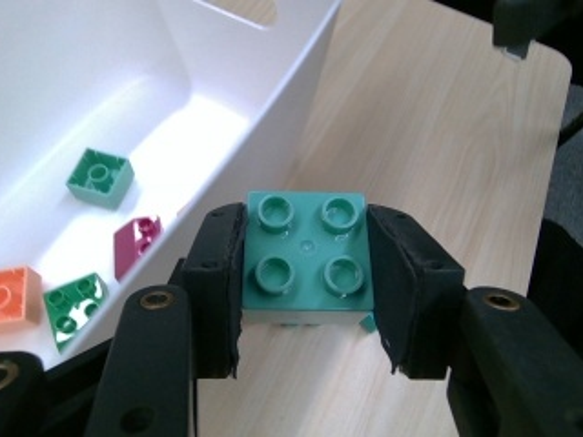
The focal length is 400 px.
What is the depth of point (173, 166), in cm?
30.1
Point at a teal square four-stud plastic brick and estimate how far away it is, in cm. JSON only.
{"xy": [306, 261], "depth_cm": 10.3}
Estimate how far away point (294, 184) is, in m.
0.312
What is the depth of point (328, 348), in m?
0.254
